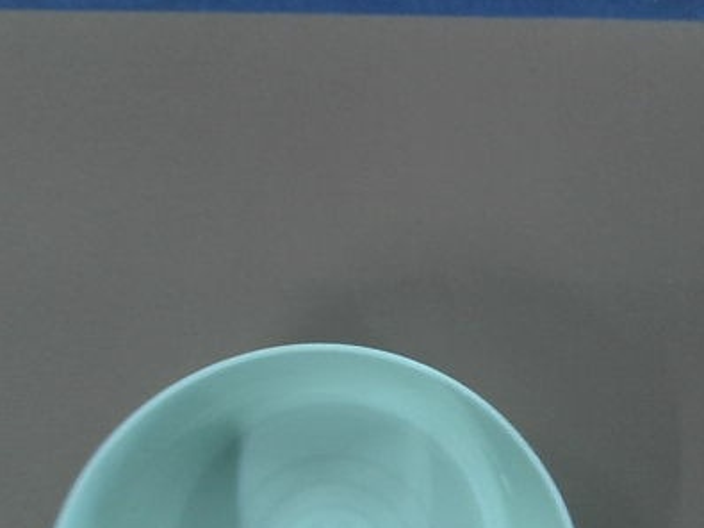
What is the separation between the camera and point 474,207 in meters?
0.23

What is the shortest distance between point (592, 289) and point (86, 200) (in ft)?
0.46

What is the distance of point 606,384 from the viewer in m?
0.22

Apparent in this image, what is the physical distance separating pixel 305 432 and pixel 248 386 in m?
0.03

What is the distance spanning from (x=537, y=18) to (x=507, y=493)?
13.1cm

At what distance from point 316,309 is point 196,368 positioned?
0.119ft

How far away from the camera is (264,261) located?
0.23 meters

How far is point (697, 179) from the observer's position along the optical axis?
0.23 metres

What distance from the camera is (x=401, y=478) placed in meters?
0.22

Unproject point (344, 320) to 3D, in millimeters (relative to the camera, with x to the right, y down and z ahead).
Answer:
(-2, 15, 228)

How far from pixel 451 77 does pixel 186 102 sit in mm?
74

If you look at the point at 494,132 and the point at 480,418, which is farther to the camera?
the point at 494,132

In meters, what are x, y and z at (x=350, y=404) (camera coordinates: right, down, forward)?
(0.000, 0.038, 0.223)

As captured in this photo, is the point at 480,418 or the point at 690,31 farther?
the point at 690,31

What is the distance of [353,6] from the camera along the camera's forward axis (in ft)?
0.78

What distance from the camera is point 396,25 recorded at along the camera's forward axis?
0.773 ft

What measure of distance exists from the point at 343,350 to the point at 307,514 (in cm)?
6.2

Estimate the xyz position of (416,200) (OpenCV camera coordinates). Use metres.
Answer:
(0.018, -0.018, 0.230)

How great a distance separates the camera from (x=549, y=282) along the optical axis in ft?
0.74

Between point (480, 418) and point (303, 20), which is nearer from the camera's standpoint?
point (480, 418)

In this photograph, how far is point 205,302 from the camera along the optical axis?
231mm
